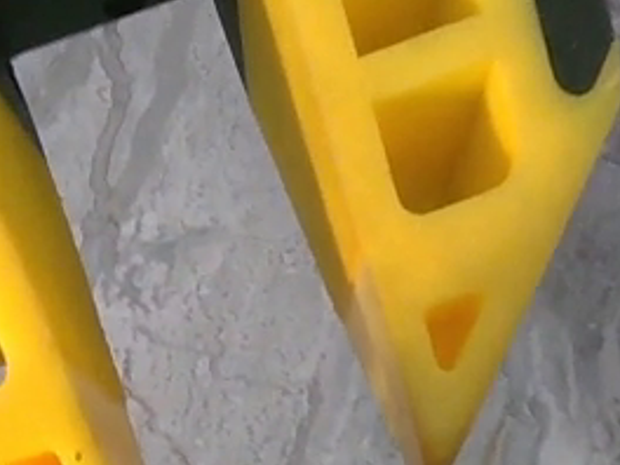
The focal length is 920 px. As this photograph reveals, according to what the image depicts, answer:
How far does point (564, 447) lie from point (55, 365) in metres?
0.231

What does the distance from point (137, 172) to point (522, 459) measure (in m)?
0.167

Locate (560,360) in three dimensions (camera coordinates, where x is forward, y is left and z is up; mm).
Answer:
(293, -80, -41)

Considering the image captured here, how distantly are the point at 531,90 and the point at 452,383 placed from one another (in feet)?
0.083

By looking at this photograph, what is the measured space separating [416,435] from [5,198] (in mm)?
41

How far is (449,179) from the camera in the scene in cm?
9.2

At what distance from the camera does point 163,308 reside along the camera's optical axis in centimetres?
30.1

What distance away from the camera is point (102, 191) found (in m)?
0.329

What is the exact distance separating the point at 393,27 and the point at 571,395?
225 mm

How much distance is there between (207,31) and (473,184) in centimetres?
30.5

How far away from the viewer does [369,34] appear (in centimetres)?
8.4

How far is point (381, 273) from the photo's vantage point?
0.077m

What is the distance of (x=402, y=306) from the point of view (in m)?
0.077

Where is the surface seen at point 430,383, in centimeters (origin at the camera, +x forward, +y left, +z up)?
(7.9, -1.0, -1.3)

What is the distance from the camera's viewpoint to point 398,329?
0.254 ft

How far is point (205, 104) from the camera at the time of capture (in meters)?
0.354

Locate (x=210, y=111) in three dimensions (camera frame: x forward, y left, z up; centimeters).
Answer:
(35.3, 3.8, 4.4)

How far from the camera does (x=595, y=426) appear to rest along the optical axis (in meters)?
0.280
